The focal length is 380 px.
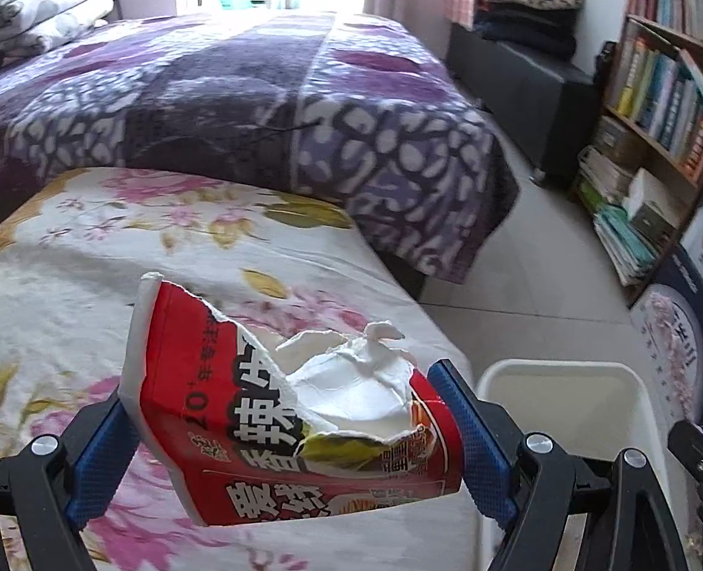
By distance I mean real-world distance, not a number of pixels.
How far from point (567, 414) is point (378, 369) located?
0.373 meters

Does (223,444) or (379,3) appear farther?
(379,3)

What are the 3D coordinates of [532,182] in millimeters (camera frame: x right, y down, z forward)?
(633, -340, 1162)

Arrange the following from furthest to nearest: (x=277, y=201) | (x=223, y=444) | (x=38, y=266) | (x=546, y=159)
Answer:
(x=546, y=159) > (x=277, y=201) > (x=38, y=266) > (x=223, y=444)

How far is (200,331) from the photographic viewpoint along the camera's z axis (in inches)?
3.60

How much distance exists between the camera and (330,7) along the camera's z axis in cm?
193.0

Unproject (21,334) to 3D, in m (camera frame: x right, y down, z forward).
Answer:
(-0.307, 0.053, 0.255)

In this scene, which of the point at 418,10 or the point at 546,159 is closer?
the point at 546,159

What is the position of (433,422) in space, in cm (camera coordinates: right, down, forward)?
(2.2, 3.6, 9.3)

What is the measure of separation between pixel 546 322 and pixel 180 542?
0.751 metres

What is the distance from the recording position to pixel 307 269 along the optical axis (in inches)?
14.51

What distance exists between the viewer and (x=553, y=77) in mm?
906

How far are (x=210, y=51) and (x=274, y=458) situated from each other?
0.777 metres

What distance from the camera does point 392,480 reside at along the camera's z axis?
0.295ft

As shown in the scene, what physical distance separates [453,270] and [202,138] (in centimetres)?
40.5

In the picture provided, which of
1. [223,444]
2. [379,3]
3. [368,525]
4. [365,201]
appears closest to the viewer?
[223,444]

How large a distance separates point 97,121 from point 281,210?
0.340 m

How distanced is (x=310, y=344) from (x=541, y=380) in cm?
29.8

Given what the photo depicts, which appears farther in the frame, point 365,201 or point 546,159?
point 546,159

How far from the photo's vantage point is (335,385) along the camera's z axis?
98mm

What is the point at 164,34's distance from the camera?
2.922 feet

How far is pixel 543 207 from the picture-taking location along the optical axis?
1.056 metres

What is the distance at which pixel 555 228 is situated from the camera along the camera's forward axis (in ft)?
3.213
